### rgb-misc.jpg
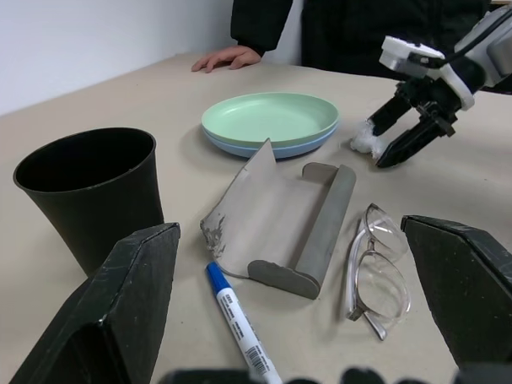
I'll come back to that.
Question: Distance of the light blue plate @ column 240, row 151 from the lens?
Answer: around 41.2 cm

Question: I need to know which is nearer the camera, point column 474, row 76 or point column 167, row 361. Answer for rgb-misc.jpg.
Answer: point column 167, row 361

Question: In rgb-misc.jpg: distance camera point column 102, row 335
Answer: around 5.7 cm

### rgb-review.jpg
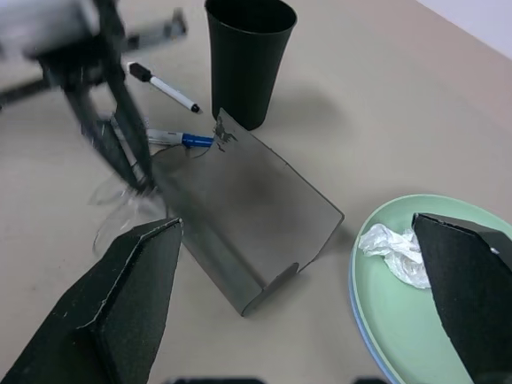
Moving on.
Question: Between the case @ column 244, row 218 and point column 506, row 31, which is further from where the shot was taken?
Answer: point column 506, row 31

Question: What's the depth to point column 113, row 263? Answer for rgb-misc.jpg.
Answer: around 6.9 cm

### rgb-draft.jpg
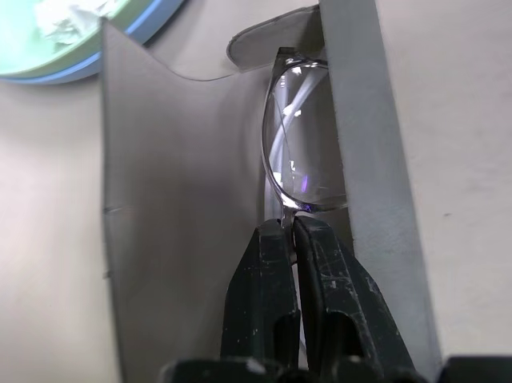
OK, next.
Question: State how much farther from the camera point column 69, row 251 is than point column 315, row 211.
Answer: around 5.6 cm

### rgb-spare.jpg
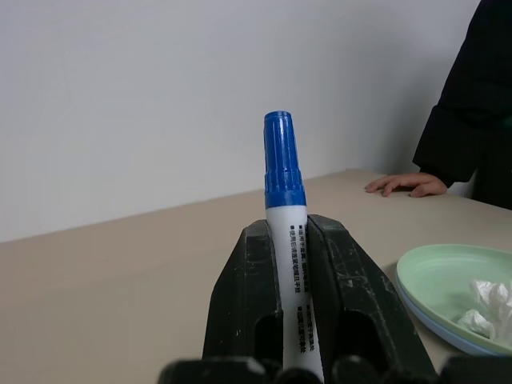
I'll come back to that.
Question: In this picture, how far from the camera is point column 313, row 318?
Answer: around 8.6 cm

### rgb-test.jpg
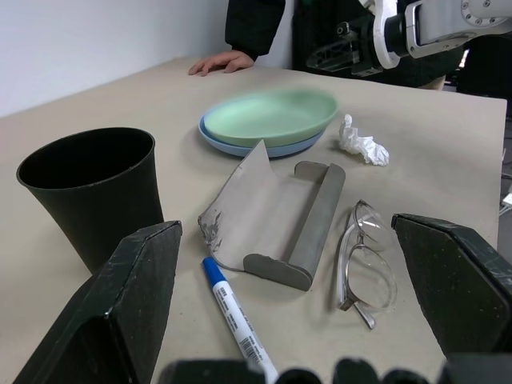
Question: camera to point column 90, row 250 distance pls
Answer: around 21.5 cm

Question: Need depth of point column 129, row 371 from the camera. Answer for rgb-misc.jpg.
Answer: around 6.3 cm

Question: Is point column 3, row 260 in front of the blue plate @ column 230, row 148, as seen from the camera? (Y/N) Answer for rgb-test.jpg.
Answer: Y

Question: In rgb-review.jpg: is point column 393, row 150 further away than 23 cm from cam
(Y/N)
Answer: Y

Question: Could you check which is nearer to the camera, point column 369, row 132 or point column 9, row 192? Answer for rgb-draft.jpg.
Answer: point column 369, row 132

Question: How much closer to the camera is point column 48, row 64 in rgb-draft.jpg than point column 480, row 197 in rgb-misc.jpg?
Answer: 19.1 cm

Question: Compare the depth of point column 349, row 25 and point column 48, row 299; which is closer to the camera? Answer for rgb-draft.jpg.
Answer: point column 349, row 25

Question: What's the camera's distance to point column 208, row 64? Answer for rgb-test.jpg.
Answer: around 78.3 cm

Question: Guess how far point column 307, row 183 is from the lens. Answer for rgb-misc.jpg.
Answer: around 36.7 cm

